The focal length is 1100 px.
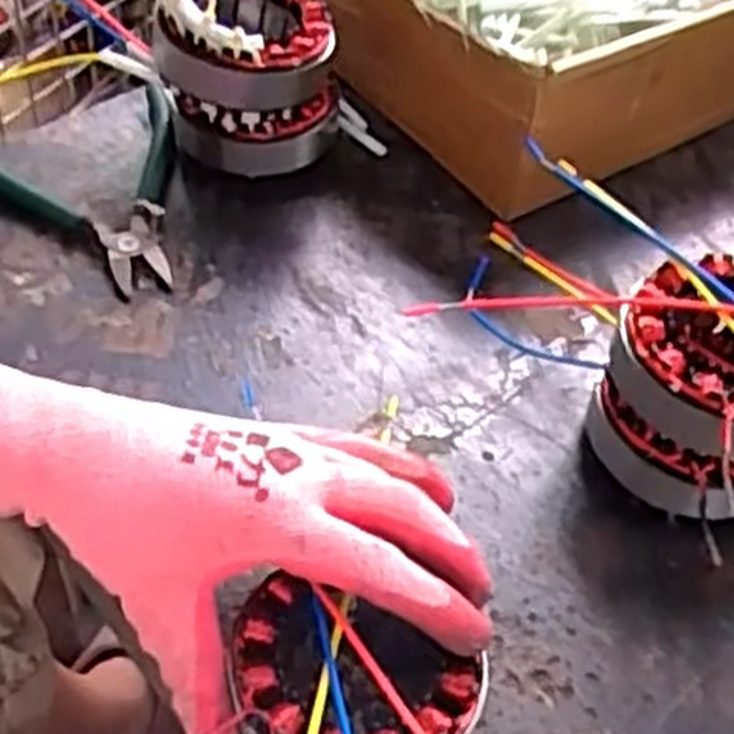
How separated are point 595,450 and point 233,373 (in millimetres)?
164

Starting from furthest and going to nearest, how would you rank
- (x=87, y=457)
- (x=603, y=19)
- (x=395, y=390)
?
(x=603, y=19)
(x=395, y=390)
(x=87, y=457)

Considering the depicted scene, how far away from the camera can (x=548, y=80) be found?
512mm

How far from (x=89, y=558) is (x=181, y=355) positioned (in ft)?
0.516

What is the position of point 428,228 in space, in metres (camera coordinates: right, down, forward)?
(0.032, -0.071, 0.571)

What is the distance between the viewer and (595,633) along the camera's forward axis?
0.424 meters

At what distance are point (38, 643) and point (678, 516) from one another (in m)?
0.351

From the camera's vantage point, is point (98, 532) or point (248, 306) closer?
point (98, 532)

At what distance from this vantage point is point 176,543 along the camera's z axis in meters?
0.352

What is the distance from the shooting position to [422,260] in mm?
555

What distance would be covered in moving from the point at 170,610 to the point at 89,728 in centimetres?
38.4

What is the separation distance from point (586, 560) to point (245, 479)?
0.529 feet

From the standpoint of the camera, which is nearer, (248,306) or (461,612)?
(461,612)

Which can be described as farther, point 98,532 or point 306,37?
point 306,37

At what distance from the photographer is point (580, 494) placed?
0.469m

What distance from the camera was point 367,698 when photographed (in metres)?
0.401

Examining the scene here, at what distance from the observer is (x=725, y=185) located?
24.28 inches

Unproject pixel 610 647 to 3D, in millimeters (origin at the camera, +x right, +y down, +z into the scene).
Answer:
(93, 108, 420)

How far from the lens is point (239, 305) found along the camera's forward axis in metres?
0.525

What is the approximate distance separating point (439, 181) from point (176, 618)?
313mm

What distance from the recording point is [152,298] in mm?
525

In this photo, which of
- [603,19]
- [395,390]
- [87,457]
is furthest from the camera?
[603,19]

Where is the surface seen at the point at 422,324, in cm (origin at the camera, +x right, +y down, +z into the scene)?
(2.6, -2.0, 52.1)
